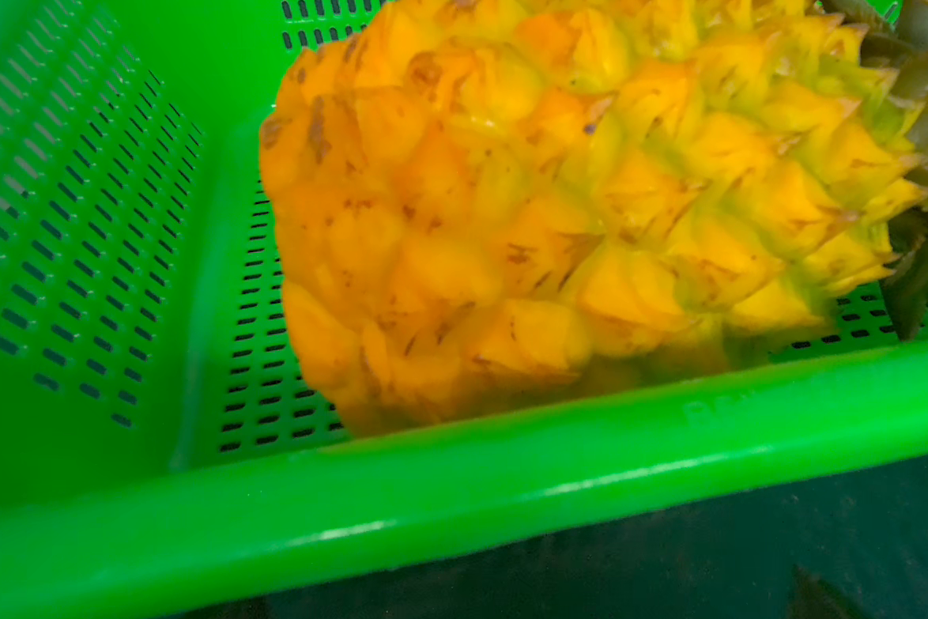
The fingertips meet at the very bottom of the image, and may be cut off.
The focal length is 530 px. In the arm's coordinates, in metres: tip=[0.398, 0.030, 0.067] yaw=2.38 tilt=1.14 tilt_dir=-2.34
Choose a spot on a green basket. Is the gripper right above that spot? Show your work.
Green basket: pixel (514, 481)
Where the gripper would land: (524, 605)
Offset right in the picture ≈ -0.002 m
Offset up in the picture ≈ 0.009 m
Picture right, in the arm's axes = (cos(yaw), sin(yaw)) = (cos(2.38), sin(2.38)) = (-0.724, 0.690)
Picture up, in the arm's axes = (-sin(yaw), cos(yaw)) = (-0.690, -0.724)
Move = offset right × picture right + offset up × picture up = -0.002 × (-0.724, 0.690) + 0.009 × (-0.690, -0.724) = (-0.005, -0.008) m
Target = tip + move = (0.398, 0.030) + (-0.005, -0.008) = (0.393, 0.022) m
Distance to move = √((-0.005)² + (-0.008)²) = 0.009 m
Lined up (within 0.02 m)? 0.009 < 0.02, so yes
